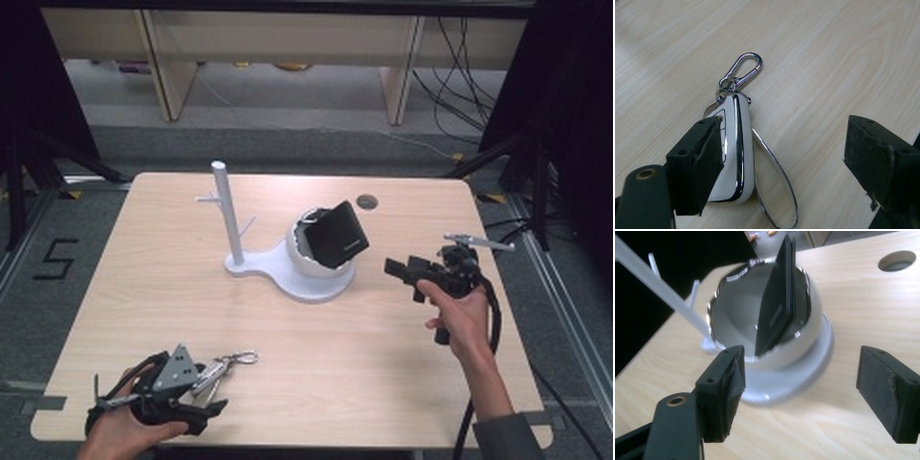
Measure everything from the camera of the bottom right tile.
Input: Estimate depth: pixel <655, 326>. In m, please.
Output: Roughly 1.120 m.
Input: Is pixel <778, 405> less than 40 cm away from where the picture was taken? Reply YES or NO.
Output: YES
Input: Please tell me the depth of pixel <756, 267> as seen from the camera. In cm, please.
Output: It's about 26.3 cm away.
